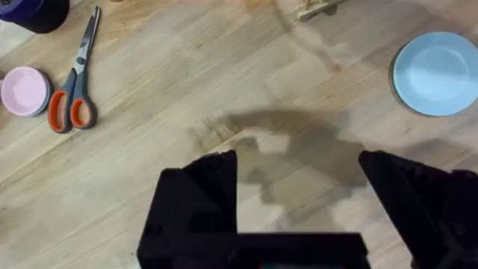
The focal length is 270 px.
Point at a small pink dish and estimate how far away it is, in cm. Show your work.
Pixel: (24, 91)
Opposite edges: (17, 114), (34, 68)
Span in pixels = sqrt((34 - 17)**2 + (114 - 68)**2) = 49 px
True span ~ 8.0 cm
Depth = focal length * true span / span in pixels = 270 * 8.0 / 49 = 44.1 cm
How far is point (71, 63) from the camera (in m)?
0.445
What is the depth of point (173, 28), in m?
0.424
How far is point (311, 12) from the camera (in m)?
0.385
